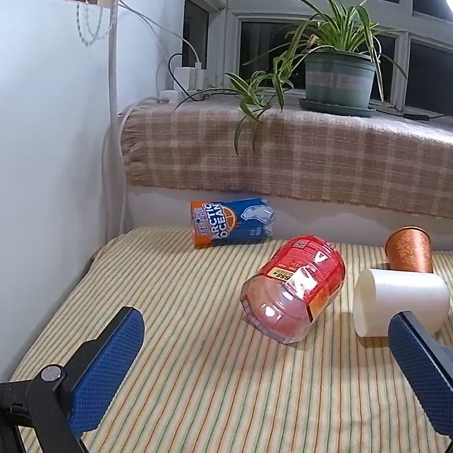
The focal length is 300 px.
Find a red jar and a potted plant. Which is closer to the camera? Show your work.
Red jar: pixel (293, 289), depth ≈ 25.3 cm
Potted plant: pixel (339, 73), depth ≈ 45.2 cm
Depths: 25.3 < 45.2
Closer: red jar
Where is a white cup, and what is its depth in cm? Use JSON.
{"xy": [401, 301], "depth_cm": 25.8}
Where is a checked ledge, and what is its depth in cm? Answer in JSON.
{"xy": [334, 165], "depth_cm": 43.1}
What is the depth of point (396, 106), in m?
1.029
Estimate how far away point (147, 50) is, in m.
0.482
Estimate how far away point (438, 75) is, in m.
0.949
